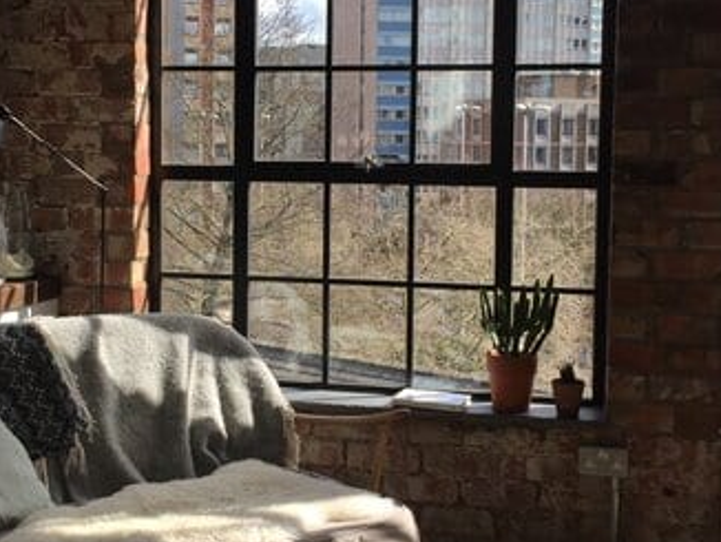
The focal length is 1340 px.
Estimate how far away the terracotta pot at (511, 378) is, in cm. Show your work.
Edge pixels: (511, 353), (511, 415)
Real size ≈ 22.2 cm
Size in the image = 415 − 353 = 62 px
Depth = focal length × real size ÷ size in the image = 1340 × 22.2 ÷ 62 = 479.8 cm
